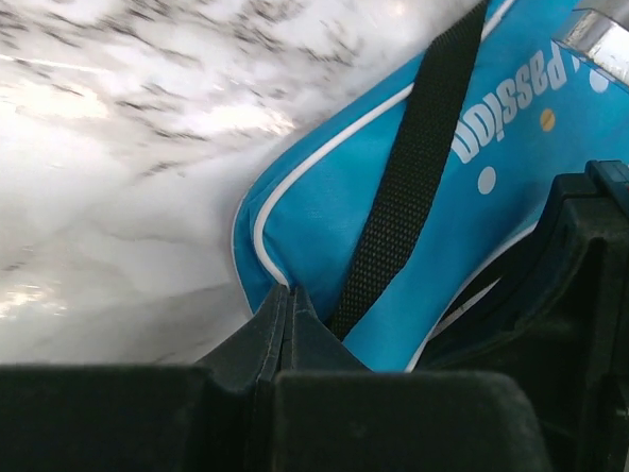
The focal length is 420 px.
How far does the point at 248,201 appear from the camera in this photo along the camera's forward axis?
0.473ft

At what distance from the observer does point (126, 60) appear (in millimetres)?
129

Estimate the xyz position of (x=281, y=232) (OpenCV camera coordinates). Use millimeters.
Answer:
(-11, -1, 140)

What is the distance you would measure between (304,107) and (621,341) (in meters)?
0.127

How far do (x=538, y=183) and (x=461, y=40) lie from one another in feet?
0.212

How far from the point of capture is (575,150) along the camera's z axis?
0.177 m

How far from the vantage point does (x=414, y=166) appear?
0.149 m

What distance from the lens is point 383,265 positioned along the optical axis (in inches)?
5.75

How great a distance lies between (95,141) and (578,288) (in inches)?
5.97

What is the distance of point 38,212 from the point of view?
0.407 feet

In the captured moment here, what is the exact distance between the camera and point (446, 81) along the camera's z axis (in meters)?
0.156

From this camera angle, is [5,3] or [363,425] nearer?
[363,425]

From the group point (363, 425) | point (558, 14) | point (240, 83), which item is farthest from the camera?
point (558, 14)

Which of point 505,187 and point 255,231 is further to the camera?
point 505,187

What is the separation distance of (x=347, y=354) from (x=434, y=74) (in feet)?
0.382

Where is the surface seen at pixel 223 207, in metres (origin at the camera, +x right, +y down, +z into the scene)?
(-0.033, -0.010, 0.150)

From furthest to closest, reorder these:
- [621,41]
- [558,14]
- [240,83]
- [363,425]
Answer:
1. [558,14]
2. [240,83]
3. [621,41]
4. [363,425]

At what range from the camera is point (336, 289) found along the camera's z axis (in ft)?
0.476

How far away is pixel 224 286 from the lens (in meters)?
0.154

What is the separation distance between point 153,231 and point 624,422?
155 mm

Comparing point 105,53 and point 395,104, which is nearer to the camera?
point 105,53

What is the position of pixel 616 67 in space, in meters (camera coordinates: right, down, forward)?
(0.075, -0.042, 0.104)

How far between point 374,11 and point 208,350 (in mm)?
147
